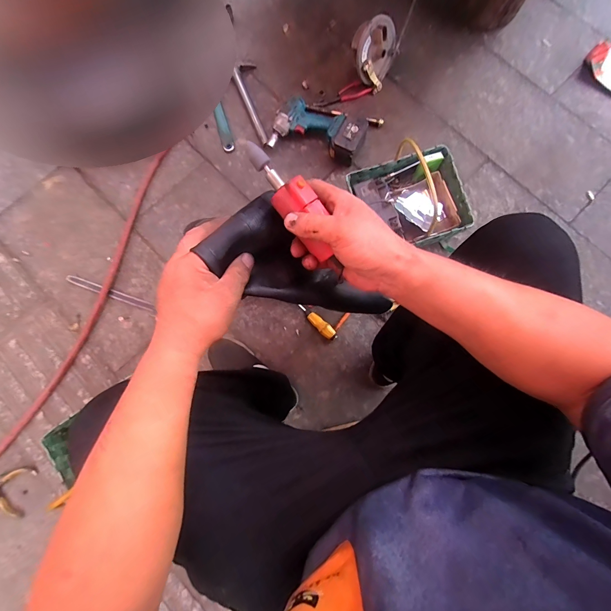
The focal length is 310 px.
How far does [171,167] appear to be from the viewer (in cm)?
93.8

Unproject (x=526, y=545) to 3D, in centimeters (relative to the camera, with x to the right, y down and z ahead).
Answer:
(16.4, 17.9, 22.7)

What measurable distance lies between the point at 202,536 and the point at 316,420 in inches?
19.15

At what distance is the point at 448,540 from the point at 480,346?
0.180 m

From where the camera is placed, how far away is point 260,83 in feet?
3.238

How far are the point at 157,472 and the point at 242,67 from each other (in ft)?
3.807

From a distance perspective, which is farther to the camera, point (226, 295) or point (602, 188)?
point (602, 188)

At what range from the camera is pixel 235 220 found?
33.7 cm

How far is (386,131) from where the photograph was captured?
94.1cm

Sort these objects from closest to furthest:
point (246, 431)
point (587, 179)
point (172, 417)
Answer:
point (172, 417) → point (246, 431) → point (587, 179)

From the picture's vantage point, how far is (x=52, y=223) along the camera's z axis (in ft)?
3.003

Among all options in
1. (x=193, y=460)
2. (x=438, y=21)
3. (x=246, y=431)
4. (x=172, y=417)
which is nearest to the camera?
(x=172, y=417)

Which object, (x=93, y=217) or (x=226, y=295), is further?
(x=93, y=217)

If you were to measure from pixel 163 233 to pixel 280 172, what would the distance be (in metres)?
0.394

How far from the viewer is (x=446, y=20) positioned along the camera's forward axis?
101.4 centimetres

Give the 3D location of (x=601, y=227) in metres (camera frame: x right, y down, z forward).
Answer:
(0.896, -0.235, 0.924)

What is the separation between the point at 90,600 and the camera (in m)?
0.219

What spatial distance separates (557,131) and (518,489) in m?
1.158

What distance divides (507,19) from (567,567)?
140.3cm

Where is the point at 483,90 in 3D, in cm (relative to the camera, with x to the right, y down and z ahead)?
(56.9, -68.5, 97.7)

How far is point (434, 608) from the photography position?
22.0 centimetres

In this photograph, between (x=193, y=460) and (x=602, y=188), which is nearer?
(x=193, y=460)

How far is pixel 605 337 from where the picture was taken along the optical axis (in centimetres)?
28.2
